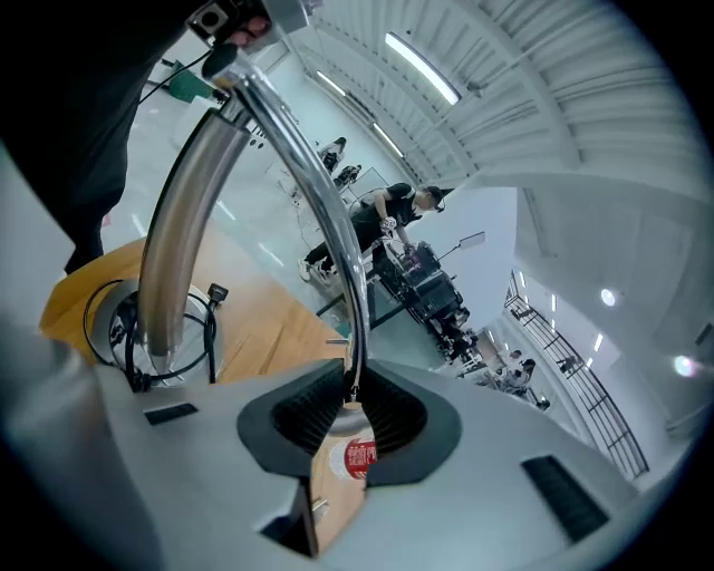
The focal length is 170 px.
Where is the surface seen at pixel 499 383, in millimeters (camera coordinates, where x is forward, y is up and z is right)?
(1831, -1525, 2139)

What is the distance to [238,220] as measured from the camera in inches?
56.74

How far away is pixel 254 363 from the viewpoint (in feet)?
0.71

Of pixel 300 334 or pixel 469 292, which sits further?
pixel 469 292

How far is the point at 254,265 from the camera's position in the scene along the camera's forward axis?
327 mm

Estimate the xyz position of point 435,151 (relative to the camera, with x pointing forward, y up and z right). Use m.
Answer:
(2.641, 2.562, 1.565)

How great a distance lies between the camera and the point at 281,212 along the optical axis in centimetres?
216.3

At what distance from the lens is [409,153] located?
3.30 metres

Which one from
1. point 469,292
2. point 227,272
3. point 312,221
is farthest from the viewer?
point 469,292

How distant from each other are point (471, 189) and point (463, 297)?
7.465 ft

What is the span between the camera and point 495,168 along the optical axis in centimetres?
159.3

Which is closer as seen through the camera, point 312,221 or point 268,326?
point 268,326

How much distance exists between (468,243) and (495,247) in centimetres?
125.3

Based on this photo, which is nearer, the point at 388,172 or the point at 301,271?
the point at 301,271

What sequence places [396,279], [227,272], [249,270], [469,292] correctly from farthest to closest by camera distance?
1. [469,292]
2. [396,279]
3. [249,270]
4. [227,272]

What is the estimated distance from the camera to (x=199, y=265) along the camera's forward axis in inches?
8.77

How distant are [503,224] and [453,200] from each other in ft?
4.27

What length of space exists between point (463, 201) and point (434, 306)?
1955 mm

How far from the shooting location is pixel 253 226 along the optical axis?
5.178ft

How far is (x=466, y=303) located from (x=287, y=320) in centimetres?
418.3

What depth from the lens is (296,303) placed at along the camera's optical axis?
358mm

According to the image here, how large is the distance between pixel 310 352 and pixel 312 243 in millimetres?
2210

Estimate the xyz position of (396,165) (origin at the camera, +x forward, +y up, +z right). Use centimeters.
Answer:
(381.0, 300.5, 105.3)
